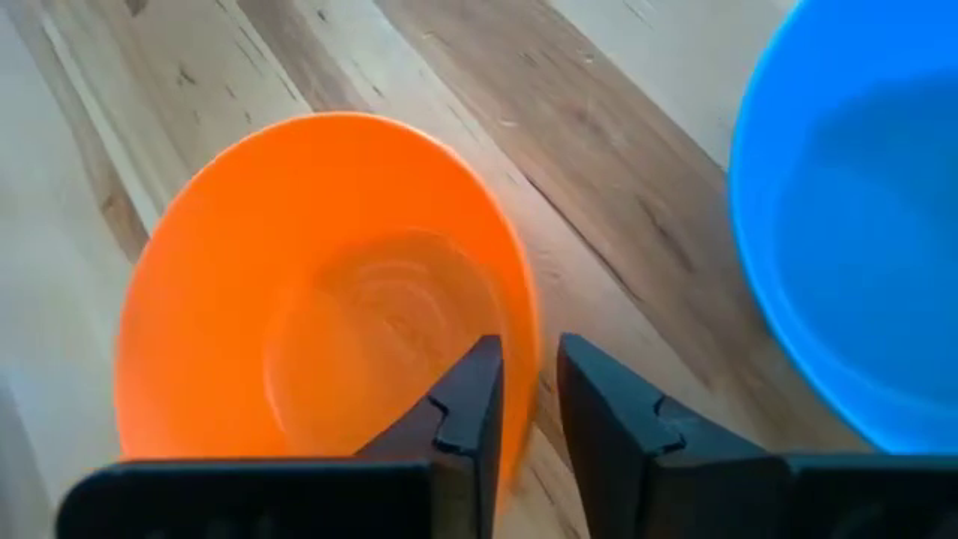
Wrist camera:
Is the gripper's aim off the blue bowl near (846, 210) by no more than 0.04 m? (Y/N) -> N
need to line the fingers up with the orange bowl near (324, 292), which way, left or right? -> I'd say left.
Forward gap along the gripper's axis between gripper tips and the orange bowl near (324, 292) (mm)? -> It's 44 mm.
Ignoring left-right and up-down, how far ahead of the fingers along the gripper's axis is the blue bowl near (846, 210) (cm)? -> 3.3 cm in the pointing direction.
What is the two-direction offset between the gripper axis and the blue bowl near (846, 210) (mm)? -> You'd move 84 mm right and 26 mm up.
